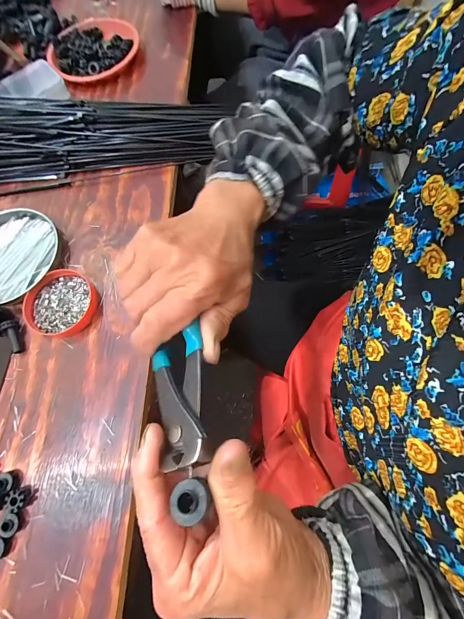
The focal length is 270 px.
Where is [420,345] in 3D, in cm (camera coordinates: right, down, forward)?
(12.8, 2.5, 18.5)

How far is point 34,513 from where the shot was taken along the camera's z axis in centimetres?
26.6

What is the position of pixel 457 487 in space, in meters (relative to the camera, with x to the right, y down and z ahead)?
(0.128, 0.101, 0.155)

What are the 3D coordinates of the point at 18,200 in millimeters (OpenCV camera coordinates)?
(-302, -155, 388)

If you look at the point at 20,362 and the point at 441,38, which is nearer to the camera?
the point at 441,38

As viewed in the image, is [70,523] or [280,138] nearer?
[280,138]

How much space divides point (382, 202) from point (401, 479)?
1141 millimetres

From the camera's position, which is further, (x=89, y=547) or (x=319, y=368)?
(x=319, y=368)

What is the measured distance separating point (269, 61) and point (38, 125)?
0.56 meters

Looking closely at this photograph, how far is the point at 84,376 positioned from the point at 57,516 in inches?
5.20

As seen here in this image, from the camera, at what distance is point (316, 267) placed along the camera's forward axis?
1.05 metres

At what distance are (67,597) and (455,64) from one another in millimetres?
494

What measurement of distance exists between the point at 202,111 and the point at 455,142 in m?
0.35

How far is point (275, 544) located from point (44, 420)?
0.28 m

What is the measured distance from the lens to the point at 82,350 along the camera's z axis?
12.40 inches

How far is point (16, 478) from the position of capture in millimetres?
276

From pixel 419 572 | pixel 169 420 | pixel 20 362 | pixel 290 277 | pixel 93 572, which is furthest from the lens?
pixel 290 277

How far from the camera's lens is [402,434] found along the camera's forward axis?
18.7cm

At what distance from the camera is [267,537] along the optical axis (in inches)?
5.12

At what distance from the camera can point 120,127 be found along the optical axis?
388 millimetres

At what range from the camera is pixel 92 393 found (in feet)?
0.99

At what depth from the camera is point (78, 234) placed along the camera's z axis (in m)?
0.37

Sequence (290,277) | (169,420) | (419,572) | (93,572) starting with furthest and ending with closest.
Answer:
(290,277) → (93,572) → (419,572) → (169,420)
